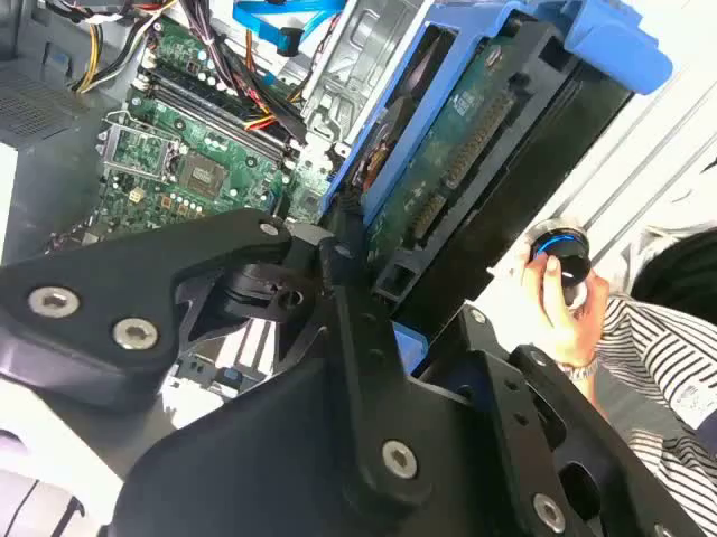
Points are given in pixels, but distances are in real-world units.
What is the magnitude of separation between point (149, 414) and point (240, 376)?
390mm

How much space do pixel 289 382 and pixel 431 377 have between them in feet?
0.166

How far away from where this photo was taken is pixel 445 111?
0.409 feet

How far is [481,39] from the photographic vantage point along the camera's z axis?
0.383 feet

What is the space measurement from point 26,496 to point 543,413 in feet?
5.333

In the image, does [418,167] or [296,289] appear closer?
[296,289]

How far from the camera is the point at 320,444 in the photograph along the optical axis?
0.222ft

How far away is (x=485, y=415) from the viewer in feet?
0.273

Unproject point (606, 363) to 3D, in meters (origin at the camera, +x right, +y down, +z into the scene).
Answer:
(0.498, 0.192, 0.877)

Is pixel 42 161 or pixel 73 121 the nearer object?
pixel 42 161

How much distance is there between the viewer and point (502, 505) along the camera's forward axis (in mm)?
67

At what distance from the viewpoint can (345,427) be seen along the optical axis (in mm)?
66

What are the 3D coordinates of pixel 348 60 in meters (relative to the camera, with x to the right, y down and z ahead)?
(-0.006, -0.182, 0.391)

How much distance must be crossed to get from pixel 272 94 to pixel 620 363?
80.1cm

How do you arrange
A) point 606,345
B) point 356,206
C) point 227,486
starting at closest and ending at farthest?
point 227,486
point 356,206
point 606,345

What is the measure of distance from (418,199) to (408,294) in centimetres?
2.6

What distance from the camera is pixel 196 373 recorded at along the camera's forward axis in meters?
0.421

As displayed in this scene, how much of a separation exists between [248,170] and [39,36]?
0.215 m

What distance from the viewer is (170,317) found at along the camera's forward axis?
0.071 meters

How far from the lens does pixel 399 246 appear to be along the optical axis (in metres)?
0.116

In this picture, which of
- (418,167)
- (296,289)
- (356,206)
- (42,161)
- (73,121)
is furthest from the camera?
(73,121)

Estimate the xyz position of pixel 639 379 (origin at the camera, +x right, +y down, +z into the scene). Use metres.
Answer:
(0.529, 0.212, 0.823)

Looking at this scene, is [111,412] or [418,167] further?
[418,167]
